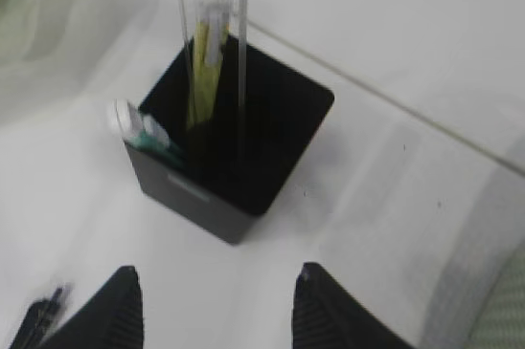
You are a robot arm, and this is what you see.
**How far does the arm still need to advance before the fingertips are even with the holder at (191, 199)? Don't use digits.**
Eleven centimetres

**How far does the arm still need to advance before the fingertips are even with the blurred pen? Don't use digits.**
Eleven centimetres

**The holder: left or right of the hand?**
Left

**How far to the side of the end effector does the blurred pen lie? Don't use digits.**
Left ten centimetres

